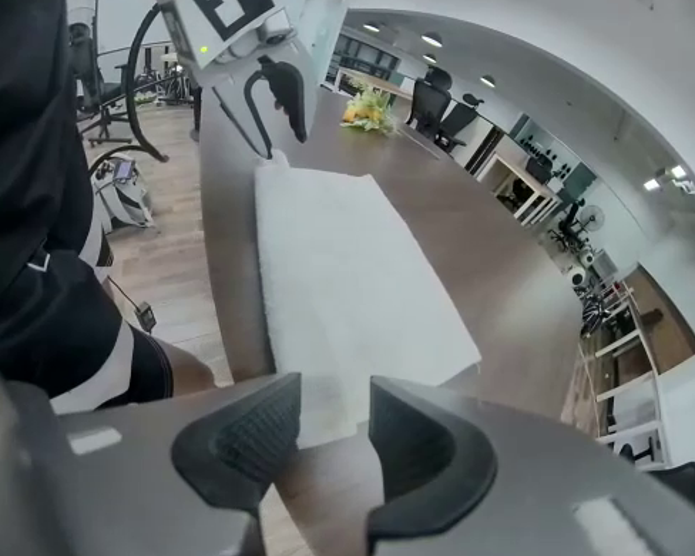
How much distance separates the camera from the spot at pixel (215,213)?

7.5 inches

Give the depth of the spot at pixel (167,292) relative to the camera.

31.2 inches

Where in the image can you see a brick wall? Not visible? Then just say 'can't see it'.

can't see it

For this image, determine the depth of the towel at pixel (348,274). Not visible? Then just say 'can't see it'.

8.0 inches

